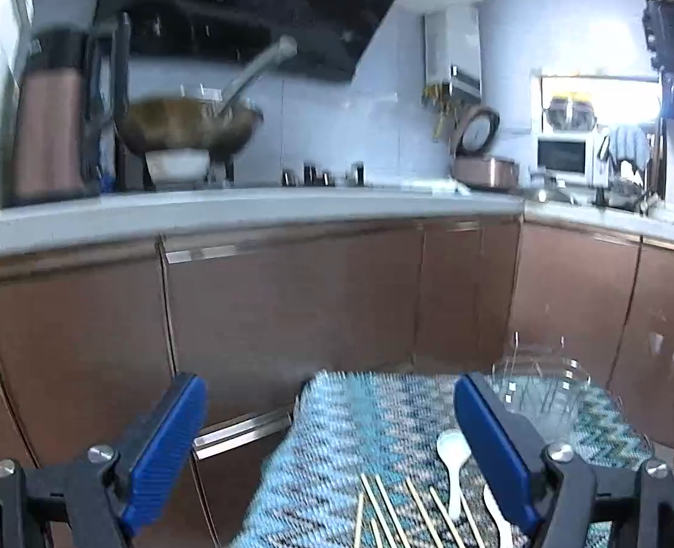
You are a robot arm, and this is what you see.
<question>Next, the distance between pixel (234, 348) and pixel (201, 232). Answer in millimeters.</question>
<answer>190 millimeters.</answer>
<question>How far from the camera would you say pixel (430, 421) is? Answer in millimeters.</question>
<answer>548 millimeters.</answer>
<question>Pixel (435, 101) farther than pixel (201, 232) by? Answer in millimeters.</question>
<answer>1107 millimeters.</answer>
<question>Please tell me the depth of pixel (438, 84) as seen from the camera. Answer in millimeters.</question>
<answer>1500 millimeters.</answer>
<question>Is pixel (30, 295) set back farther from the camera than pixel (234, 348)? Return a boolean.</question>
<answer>False</answer>
